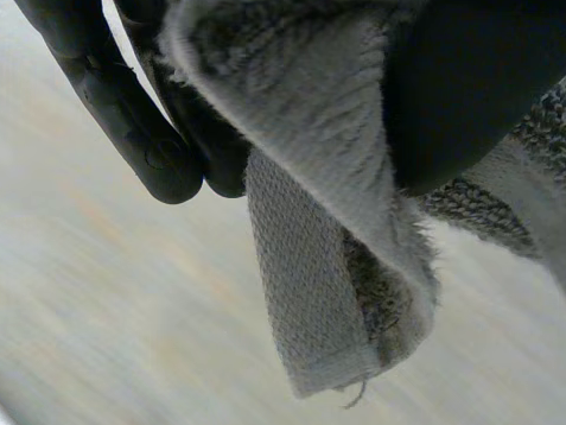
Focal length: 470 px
Q1. I'd like the distance from the camera to pixel 82,251.
A) 2003 mm
B) 1032 mm
C) 532 mm
D) 3886 mm
A1. C) 532 mm

Q2. Guess how far pixel 145,337 is from the lens.
A) 520 mm
B) 1023 mm
A2. A) 520 mm

Q3. How far back from the lens is pixel 517,334?
A) 522 mm
B) 244 mm
C) 2396 mm
D) 1118 mm
A3. A) 522 mm

Q4. What's the depth of pixel 120,424 in this frame?
A) 323 mm
B) 514 mm
A4. B) 514 mm

Q5. Let me check the distance from pixel 145,337 to pixel 95,309.
A) 66 mm
B) 33 mm
A5. A) 66 mm

Q6. Pixel 95,309 — depth?
A) 764 mm
B) 361 mm
C) 525 mm
A6. C) 525 mm

